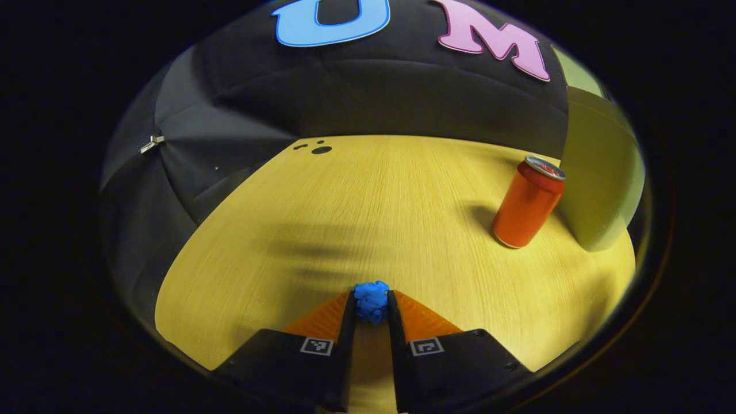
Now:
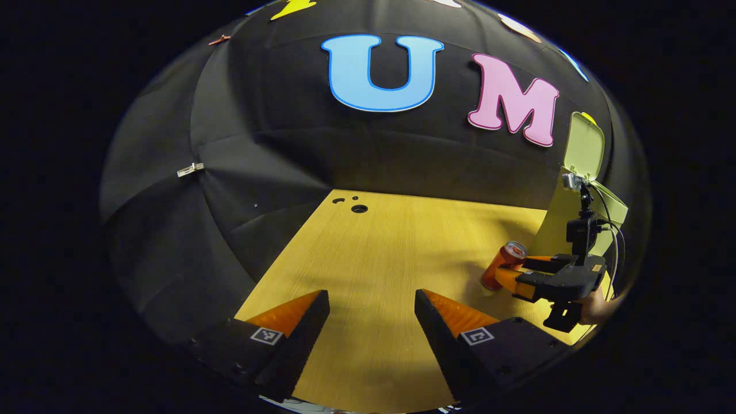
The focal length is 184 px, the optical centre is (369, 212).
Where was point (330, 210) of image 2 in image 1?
[286, 157]
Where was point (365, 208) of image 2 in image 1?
[329, 148]
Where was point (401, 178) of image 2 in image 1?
[371, 114]
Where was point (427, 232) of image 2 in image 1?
[406, 168]
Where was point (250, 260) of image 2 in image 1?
hidden
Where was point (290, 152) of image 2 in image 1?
[246, 106]
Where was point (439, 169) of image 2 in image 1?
[417, 98]
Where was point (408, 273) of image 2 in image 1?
[369, 220]
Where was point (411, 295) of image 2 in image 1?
[370, 253]
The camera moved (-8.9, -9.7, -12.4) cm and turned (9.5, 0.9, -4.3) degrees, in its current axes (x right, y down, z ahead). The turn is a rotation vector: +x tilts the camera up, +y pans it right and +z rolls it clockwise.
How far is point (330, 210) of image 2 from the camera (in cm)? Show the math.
Same point in image 1: (286, 157)
Lens distortion: too large to triangulate
Depth by eye: about 59.2 cm
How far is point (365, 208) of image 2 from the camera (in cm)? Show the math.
Same point in image 1: (329, 148)
Lens distortion: too large to triangulate
Depth by eye: about 60.3 cm
